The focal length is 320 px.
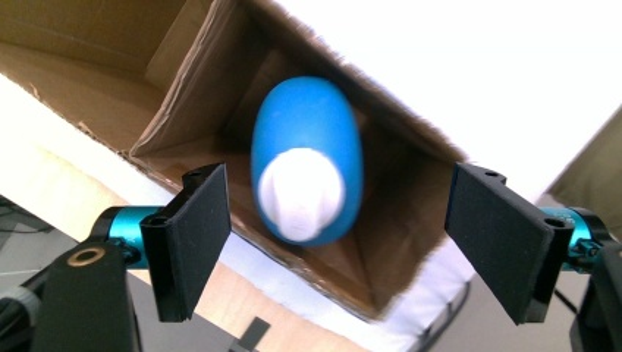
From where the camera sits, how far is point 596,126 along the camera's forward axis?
0.999 feet

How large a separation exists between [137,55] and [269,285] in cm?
26.7

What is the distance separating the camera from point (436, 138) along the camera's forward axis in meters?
0.16

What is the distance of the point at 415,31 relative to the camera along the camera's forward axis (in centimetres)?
29.3

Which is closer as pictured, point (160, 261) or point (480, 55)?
point (160, 261)

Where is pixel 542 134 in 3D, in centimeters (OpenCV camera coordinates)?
(22.5, -4.1, 30.7)

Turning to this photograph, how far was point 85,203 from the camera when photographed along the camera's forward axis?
1.185 ft

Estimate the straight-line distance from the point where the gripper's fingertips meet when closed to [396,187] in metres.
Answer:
0.17

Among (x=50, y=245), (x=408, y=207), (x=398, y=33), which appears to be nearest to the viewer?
(x=408, y=207)

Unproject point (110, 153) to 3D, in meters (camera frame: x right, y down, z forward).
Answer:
(-0.212, -0.024, 0.334)

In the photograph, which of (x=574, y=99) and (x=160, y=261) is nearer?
(x=160, y=261)

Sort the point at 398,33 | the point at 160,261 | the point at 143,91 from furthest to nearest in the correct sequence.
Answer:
1. the point at 398,33
2. the point at 143,91
3. the point at 160,261

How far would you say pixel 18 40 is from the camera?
0.583 feet

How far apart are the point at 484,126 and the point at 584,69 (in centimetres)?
10.1

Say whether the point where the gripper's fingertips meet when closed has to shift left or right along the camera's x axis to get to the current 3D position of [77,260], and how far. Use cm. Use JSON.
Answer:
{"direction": "left", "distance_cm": 5.5}

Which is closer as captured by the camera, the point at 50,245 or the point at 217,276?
the point at 217,276

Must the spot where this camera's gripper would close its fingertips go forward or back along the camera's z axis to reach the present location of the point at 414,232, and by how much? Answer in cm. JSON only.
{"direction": "forward", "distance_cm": 8.0}

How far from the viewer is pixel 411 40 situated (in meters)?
0.29

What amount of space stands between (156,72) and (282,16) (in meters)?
0.21

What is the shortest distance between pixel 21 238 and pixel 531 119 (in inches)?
58.83

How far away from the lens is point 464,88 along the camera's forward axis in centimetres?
30.2

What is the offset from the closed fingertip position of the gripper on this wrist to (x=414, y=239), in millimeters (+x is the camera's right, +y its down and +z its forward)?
(51, 30, 74)

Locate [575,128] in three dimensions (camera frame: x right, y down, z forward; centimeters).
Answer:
(25.6, -4.6, 30.5)

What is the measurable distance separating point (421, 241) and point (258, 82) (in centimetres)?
20.8

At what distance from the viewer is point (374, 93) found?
15.5 cm

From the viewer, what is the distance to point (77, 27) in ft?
0.68

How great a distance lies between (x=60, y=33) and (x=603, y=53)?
0.44m
